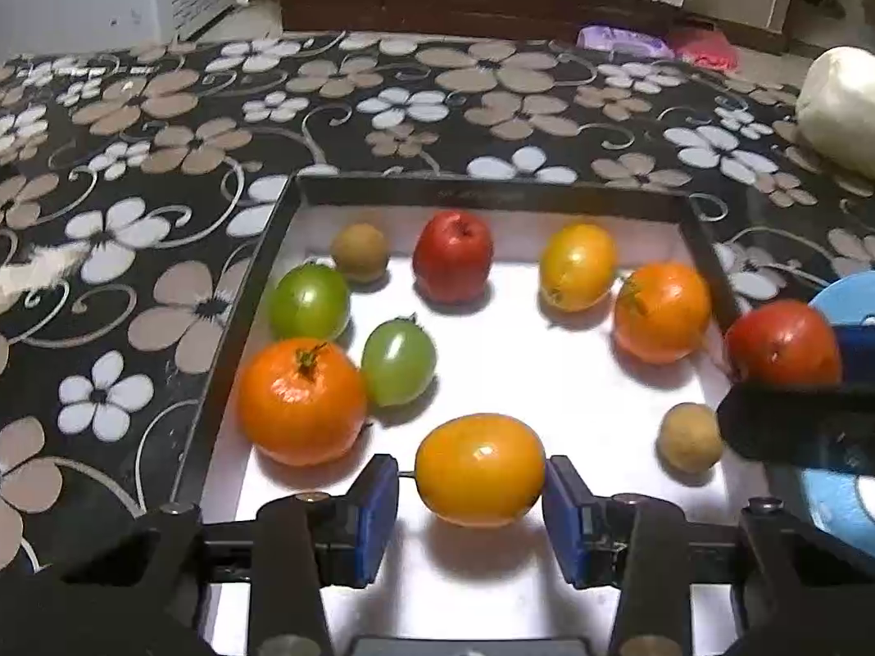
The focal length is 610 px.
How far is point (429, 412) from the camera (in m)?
0.217
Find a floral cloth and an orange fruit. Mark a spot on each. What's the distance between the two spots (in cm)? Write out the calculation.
Floral cloth: at (83, 214), depth ≈ 29.3 cm
Orange fruit: at (301, 399), depth ≈ 17.9 cm
Difference across the image ≈ 18.9 cm
Depth difference = 29.3 - 17.9 = 11.4 cm
Straight-line distance = √(difference across the image² + depth difference²) = √(18.9² + 11.4²) = 22.1 cm
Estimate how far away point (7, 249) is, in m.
0.270
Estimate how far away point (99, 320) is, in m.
0.241
